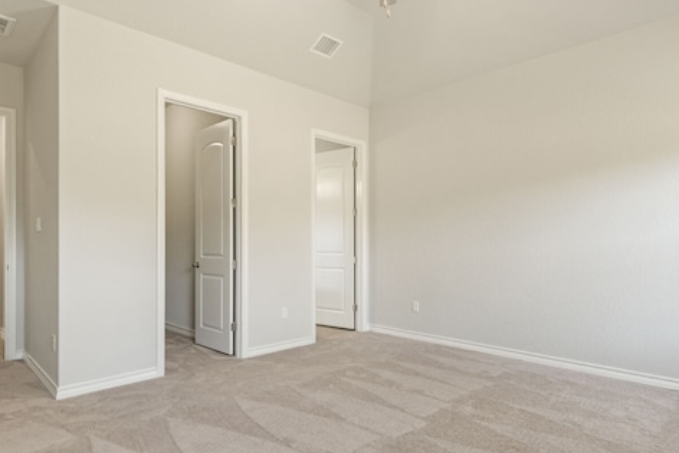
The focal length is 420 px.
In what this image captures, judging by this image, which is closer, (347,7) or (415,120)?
(347,7)

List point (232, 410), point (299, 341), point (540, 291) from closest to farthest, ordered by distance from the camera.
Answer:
point (232, 410) → point (540, 291) → point (299, 341)

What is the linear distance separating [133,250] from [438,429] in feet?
8.56

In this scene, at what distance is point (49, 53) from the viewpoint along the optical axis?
3298mm

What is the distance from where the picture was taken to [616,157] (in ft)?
11.2

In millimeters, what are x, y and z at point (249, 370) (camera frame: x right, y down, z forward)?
(-782, 1261, 3628)

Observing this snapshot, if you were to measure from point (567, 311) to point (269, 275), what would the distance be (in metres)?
2.82

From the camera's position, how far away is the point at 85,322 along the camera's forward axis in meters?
3.11

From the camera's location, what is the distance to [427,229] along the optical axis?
15.4 ft

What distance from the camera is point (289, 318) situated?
4435 mm

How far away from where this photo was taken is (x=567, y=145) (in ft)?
12.1

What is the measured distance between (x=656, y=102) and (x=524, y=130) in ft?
3.36

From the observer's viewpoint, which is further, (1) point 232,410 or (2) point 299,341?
(2) point 299,341

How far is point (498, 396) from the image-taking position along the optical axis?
2.96 meters

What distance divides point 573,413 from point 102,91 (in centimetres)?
403

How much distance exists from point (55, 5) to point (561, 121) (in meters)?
4.06

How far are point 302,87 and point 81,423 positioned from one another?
11.8 feet

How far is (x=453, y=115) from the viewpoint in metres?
4.51

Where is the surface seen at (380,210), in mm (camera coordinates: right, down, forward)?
(509, -184, 5184)

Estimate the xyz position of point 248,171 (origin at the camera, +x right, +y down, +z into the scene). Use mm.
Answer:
(-887, -523, 4156)

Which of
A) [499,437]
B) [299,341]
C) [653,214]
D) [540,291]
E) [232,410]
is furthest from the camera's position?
[299,341]

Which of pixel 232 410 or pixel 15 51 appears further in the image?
pixel 15 51

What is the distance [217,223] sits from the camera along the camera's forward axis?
4355 mm
